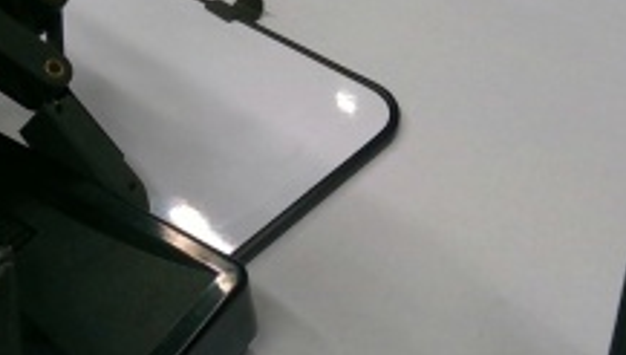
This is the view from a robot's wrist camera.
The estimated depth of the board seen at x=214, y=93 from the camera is 22.8 centimeters.
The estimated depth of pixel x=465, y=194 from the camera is 19.7 centimeters.
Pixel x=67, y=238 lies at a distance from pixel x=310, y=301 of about 6.6 centimeters.
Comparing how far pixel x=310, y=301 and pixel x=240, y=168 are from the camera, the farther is pixel x=240, y=168.
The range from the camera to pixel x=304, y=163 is 20.2 centimeters.
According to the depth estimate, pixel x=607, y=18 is 26.0 centimeters from the camera.
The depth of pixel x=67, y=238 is 14.7 centimeters.
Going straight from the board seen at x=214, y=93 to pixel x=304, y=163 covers 4.9 centimeters.
